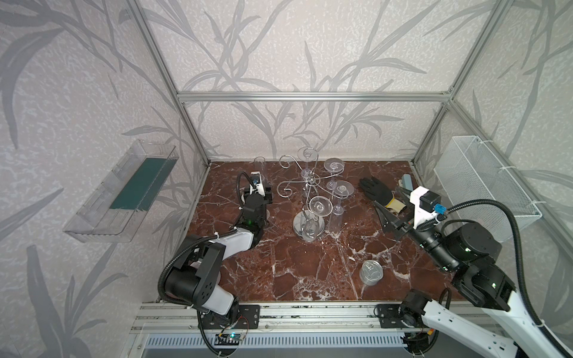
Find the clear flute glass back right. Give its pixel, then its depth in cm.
(334, 164), 77.1 cm
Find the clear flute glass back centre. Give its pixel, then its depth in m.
(308, 154), 0.768 m
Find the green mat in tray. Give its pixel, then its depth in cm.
(147, 181), 65.6 cm
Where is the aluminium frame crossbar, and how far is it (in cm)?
(180, 97), 96.1 cm
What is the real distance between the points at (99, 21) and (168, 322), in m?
0.957
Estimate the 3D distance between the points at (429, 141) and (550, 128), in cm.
53.8
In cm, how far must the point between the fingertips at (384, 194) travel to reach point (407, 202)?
6.5
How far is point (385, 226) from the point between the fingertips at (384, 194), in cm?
8.3
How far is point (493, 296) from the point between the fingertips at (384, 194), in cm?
27.6
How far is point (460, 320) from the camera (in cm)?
58.0
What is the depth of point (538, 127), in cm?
63.6
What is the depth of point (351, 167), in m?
1.206
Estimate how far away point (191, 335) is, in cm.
72.2
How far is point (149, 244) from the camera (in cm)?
82.6
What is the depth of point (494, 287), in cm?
41.5
